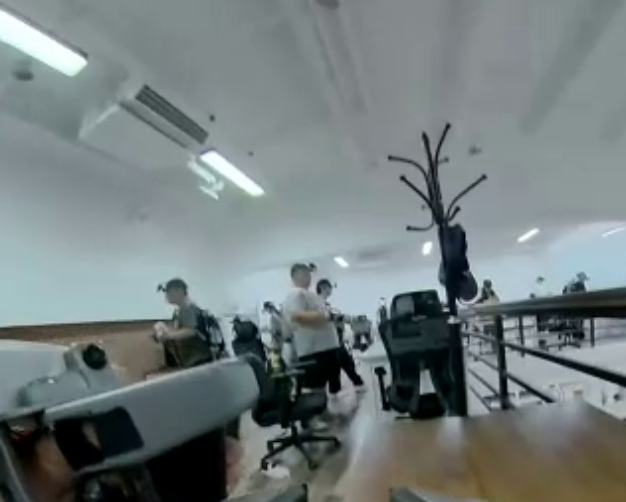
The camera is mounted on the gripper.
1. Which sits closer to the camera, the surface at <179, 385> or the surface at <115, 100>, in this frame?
the surface at <179, 385>
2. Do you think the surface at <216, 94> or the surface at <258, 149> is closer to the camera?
the surface at <216, 94>
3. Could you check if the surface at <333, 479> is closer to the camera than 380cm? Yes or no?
yes
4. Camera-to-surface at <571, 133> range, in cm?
approx. 428cm
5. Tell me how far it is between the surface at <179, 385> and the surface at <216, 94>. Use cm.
approx. 379cm
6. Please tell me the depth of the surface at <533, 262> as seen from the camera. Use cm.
approx. 511cm
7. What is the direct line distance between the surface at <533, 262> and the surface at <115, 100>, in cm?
approx. 666cm
